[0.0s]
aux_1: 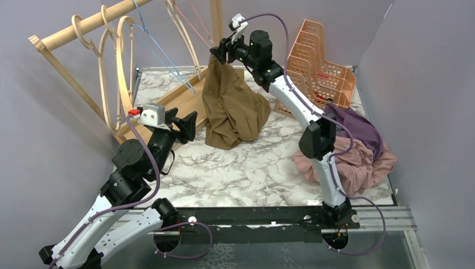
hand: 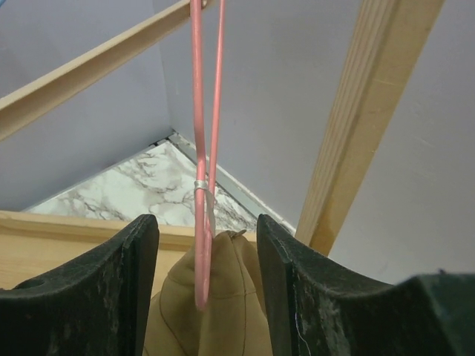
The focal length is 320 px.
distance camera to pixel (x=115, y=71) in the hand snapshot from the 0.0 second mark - 57.1 cm.
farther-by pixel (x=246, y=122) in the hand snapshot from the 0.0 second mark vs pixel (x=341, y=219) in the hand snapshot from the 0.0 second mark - 30.4 cm.
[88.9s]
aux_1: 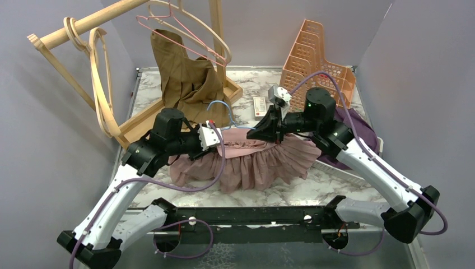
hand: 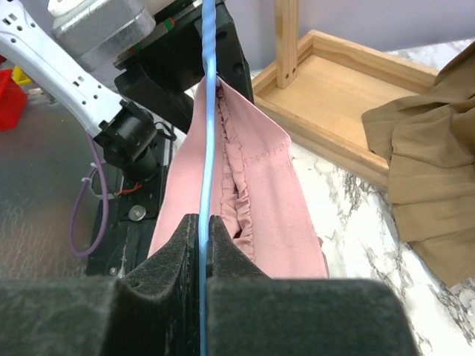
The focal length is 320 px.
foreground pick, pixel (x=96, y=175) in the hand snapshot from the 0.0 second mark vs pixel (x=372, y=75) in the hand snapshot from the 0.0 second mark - Pixel (x=372, y=75) in the hand snapshot from the 0.0 second mark.
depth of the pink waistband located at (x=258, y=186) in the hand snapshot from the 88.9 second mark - 22.5 cm.
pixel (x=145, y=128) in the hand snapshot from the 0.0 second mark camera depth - 69.1 cm.
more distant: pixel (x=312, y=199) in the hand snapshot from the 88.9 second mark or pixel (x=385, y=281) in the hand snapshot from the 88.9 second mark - Pixel (x=312, y=199) in the hand snapshot from the 88.9 second mark.
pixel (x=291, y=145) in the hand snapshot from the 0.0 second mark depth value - 45.6 cm.
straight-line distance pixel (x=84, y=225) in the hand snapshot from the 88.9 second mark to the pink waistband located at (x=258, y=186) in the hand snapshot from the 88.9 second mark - 42.4 cm.
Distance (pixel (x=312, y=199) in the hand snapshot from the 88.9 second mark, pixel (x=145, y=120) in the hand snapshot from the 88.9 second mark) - 29.0 cm.
